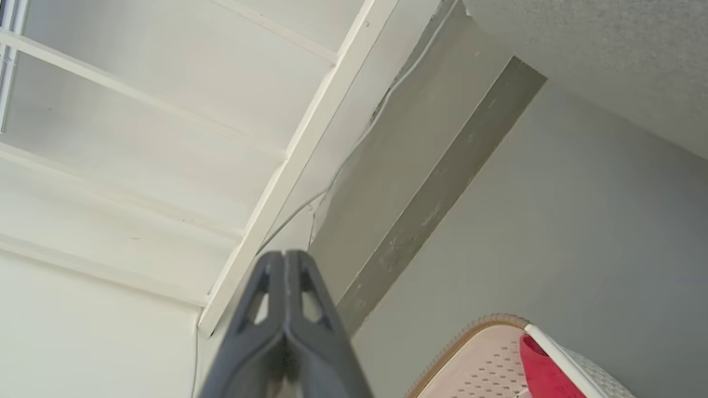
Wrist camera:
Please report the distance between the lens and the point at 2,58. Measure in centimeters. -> I'd estimate 73.2 cm.
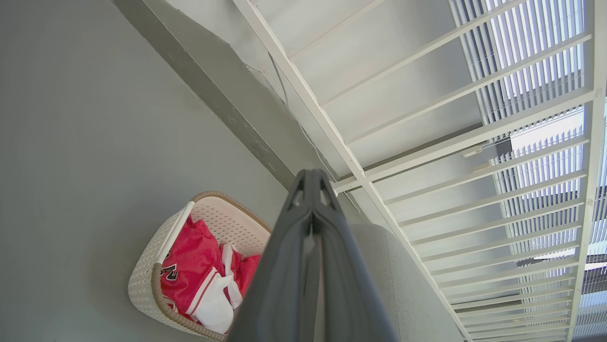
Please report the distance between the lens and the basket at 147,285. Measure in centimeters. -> I'd estimate 33.2 cm.
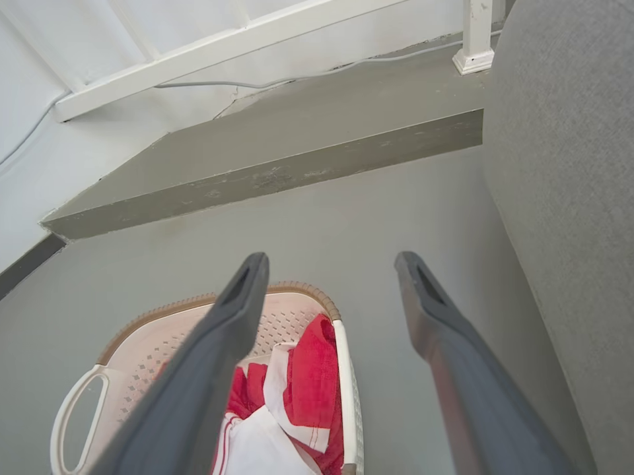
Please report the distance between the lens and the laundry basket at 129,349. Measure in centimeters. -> I'd estimate 38.1 cm.
